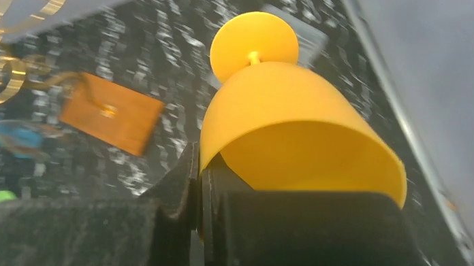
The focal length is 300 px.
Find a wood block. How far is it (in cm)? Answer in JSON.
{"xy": [123, 128], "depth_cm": 60.3}
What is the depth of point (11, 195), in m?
0.64
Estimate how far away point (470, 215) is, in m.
0.46
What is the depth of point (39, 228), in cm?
3.2
